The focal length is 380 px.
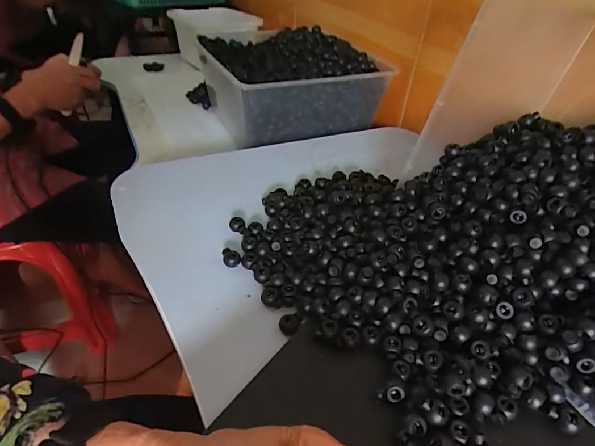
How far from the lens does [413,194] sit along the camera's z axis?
42.1 centimetres

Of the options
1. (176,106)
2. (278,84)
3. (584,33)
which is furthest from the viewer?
(176,106)

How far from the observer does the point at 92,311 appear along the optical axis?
94.7cm

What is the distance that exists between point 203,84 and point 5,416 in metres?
0.636

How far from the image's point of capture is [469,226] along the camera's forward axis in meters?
0.366

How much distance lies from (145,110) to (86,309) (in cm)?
52.7

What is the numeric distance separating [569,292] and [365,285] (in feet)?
0.572

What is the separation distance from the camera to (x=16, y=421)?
0.813 ft

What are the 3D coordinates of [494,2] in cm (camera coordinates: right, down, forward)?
(18.3, -20.5, 35.3)

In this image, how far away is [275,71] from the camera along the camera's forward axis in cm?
64.7

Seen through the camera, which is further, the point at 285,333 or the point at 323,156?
the point at 323,156

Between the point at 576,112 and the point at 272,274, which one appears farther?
the point at 576,112

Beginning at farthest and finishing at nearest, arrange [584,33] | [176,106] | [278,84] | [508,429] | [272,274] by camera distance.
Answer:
1. [176,106]
2. [278,84]
3. [584,33]
4. [272,274]
5. [508,429]

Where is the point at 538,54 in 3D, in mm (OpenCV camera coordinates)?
(269, -189, 425)

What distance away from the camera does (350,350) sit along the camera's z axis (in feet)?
1.055

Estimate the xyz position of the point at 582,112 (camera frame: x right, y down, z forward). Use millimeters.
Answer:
(320, -124, 427)

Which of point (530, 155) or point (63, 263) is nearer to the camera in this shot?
point (530, 155)

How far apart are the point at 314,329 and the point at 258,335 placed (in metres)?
0.053

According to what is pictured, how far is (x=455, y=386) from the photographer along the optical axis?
0.283 m

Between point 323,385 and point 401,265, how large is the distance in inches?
5.25

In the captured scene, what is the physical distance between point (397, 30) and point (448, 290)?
79.1cm

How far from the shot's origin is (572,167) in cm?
36.9

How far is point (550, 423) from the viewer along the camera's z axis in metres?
0.286
